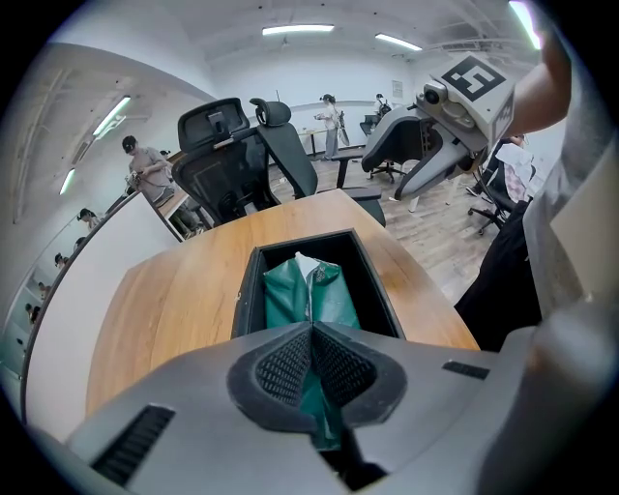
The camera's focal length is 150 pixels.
- How much distance separates the camera from the spot at pixel (417, 146)? (Unit: cm)
- I'd estimate 15.2cm.
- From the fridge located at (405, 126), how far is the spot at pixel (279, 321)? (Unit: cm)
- No fridge in view, so I can't say.
- From the black box located at (249, 291), how far is the spot at pixel (406, 277)? (Unit: cm)
- roughly 23.1cm
